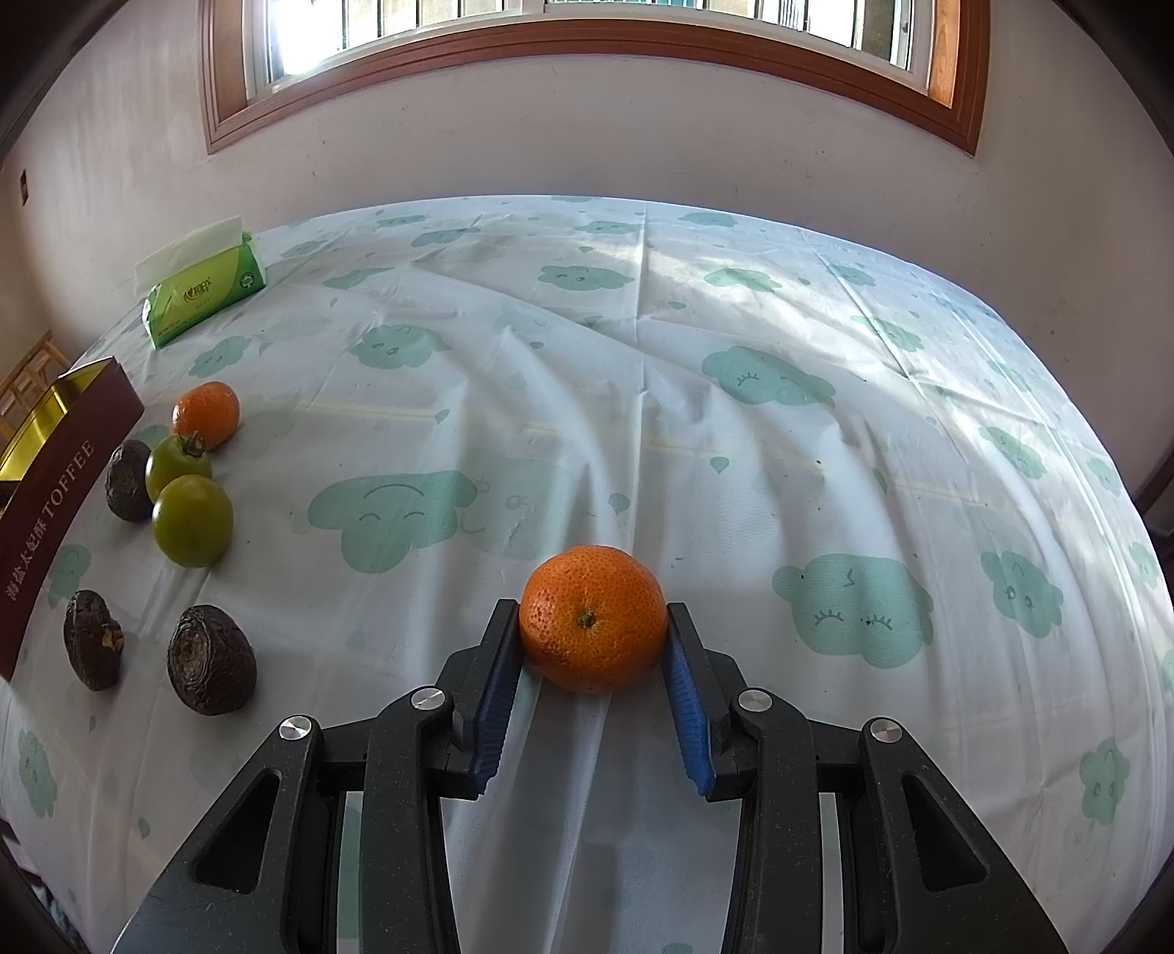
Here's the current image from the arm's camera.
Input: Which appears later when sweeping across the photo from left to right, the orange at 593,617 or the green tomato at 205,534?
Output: the orange
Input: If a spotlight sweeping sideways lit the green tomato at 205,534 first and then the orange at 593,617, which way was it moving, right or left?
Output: right
